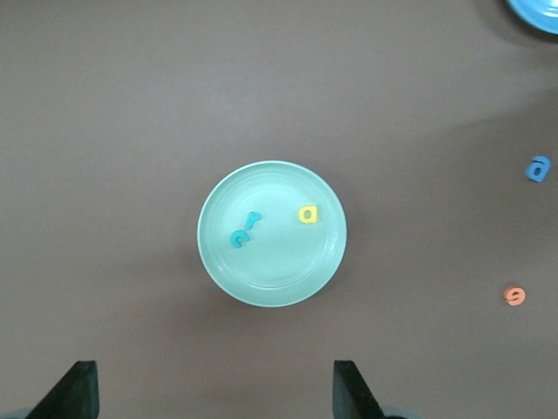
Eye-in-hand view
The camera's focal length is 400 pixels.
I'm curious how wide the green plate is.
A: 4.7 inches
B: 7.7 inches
B

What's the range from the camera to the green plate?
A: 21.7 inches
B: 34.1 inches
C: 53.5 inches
A

